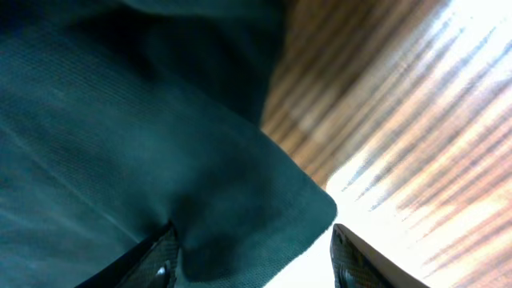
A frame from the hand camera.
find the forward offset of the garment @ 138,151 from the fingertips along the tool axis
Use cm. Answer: Still 1.5 centimeters.
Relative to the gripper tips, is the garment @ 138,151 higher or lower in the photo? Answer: In the photo, the garment @ 138,151 appears higher than the gripper tips.
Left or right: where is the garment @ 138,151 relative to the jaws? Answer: Confirmed: left.
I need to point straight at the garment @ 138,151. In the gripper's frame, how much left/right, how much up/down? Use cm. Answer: Go 4.3 centimeters left and 2.7 centimeters up.
